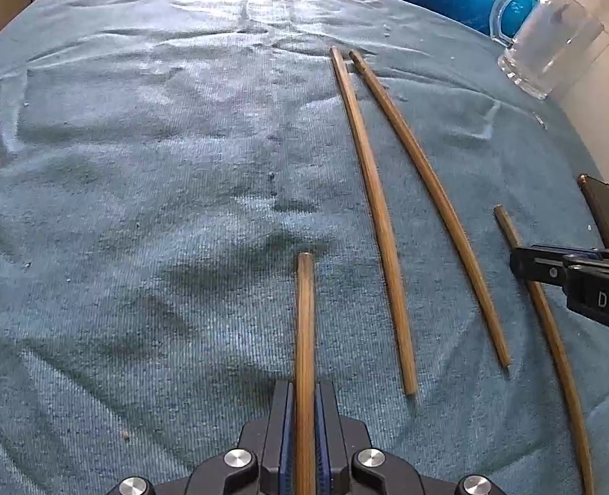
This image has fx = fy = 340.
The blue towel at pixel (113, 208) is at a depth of 0.14 m.
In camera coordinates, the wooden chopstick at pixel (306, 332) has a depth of 0.13 m.
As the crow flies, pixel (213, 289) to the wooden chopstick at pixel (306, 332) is 0.04 m.
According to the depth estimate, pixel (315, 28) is 0.26 m from the camera.
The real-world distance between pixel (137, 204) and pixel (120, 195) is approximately 0.01 m.
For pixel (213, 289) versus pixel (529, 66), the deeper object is pixel (529, 66).
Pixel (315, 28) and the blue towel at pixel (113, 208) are 0.23 m apart.
